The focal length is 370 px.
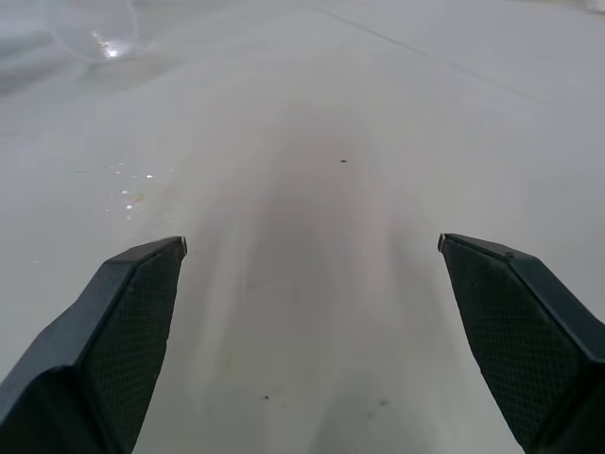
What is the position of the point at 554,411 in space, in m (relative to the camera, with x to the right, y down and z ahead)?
(0.043, 0.031, 0.061)

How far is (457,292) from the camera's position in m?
0.096

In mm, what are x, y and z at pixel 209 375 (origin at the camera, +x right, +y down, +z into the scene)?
(-31, 52, 129)

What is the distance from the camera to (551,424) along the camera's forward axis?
0.061 metres

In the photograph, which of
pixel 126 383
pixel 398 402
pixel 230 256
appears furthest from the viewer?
pixel 230 256

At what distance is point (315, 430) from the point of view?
11.8cm

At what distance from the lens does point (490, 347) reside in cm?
7.8

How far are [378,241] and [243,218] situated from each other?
68mm

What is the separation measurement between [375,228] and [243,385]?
3.78 inches

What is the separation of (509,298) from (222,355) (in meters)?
0.099

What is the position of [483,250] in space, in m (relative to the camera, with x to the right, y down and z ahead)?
(0.042, 0.006, 0.084)

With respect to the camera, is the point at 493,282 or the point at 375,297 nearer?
the point at 493,282

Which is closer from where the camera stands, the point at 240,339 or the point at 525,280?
the point at 525,280

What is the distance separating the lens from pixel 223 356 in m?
0.135

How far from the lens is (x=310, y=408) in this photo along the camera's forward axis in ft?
0.403

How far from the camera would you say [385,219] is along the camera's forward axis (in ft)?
0.614

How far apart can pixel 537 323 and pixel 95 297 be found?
7.8 centimetres

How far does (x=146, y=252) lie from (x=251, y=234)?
99 millimetres

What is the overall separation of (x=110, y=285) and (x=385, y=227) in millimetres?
139

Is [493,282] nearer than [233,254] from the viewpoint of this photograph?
Yes

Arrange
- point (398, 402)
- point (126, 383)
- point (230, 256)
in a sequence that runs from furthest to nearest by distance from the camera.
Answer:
point (230, 256) > point (398, 402) > point (126, 383)

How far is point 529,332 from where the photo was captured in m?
0.066

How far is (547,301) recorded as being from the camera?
0.211ft
